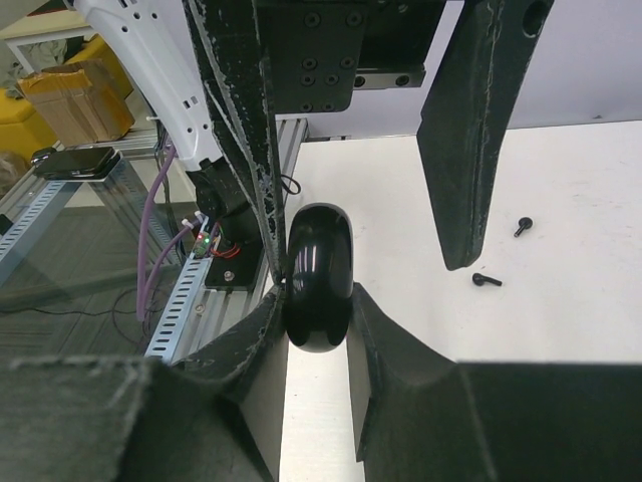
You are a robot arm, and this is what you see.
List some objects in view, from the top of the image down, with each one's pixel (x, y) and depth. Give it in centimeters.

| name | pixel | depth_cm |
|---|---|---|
| cardboard box | [80, 101] | 76.9 |
| black smartphone | [86, 164] | 75.5 |

